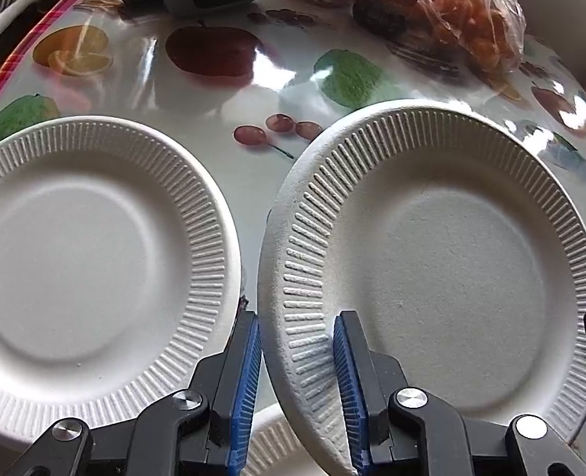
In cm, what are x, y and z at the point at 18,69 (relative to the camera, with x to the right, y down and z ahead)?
(-21.2, -12.7, 23.0)

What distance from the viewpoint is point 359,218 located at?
14.8 cm

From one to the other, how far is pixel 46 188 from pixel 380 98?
0.256m

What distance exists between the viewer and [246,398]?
0.087 meters

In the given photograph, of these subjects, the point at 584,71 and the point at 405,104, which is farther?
the point at 584,71

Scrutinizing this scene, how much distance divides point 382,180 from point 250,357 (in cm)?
9.1

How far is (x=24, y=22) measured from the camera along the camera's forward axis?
0.327m

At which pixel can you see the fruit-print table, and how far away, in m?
(193, 93), 0.258 m

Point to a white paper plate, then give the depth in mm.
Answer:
(432, 267), 152 mm

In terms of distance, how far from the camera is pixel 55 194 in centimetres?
18.3

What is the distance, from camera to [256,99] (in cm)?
26.9

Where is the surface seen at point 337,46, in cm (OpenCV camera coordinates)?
(4.2, -17.9, 33.9)

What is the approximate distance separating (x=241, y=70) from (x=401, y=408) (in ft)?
0.893

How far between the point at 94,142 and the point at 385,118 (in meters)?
0.152

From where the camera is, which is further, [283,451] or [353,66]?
[353,66]

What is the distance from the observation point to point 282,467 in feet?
0.485

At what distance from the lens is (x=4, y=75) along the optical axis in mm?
226

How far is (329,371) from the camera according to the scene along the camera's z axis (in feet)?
0.392
